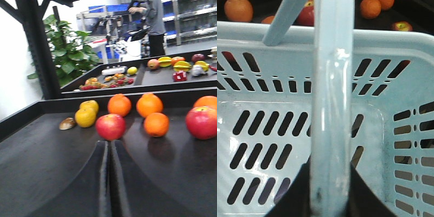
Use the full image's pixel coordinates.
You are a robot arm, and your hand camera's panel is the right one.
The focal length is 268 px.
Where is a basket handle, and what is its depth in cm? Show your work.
Pixel: (331, 91)
Edges: (311, 124), (351, 125)
Size in pixels = sqrt((351 - 311)**2 + (125 - 124)**2) = 40 px
Physical size ~ 1.4 cm
Depth = focal length * physical size / size in pixels = 268 * 1.4 / 40 = 9.4 cm
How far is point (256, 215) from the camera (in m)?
0.307
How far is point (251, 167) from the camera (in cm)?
31.5
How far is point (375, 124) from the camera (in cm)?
33.4
